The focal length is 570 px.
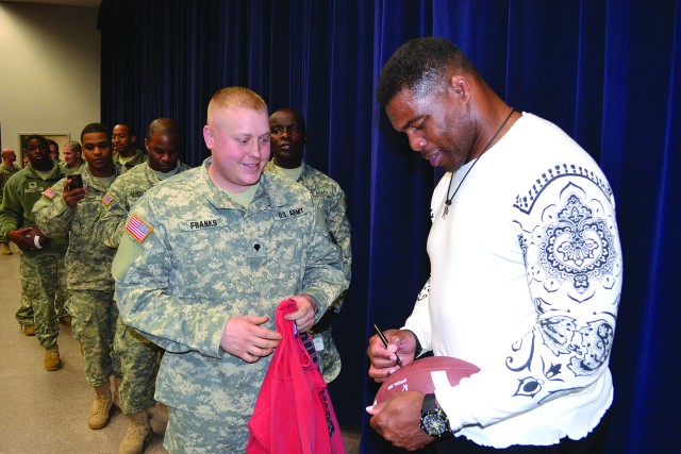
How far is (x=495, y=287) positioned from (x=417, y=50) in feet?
1.92

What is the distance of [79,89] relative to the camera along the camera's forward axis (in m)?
12.1

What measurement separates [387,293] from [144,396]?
1535mm

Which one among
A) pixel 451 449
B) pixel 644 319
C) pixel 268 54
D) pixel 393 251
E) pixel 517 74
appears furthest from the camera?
pixel 268 54

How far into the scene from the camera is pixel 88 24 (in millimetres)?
12102

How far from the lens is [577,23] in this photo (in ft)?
5.94

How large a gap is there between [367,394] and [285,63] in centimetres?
233

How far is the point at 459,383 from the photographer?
4.11 feet

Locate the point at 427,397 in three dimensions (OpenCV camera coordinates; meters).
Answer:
(0.19, 0.37, 1.23)

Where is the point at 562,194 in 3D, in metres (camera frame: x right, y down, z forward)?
(0.44, -0.07, 1.13)

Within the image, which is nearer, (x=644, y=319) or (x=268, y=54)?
(x=644, y=319)

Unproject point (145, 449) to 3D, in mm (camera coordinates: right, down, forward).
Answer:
(-1115, 1270, 3248)

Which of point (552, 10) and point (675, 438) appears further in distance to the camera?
point (552, 10)

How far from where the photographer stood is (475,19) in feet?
7.20

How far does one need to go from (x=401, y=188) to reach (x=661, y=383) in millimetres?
1437

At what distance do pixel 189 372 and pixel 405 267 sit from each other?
1.26m

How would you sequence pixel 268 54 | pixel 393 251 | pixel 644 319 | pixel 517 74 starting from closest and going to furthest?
pixel 644 319 → pixel 517 74 → pixel 393 251 → pixel 268 54

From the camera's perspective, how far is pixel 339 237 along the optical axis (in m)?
3.14

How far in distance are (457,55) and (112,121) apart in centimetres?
1130

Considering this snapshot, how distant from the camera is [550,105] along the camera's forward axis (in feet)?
6.17

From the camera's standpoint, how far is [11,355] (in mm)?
4766

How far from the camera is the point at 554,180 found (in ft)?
3.77
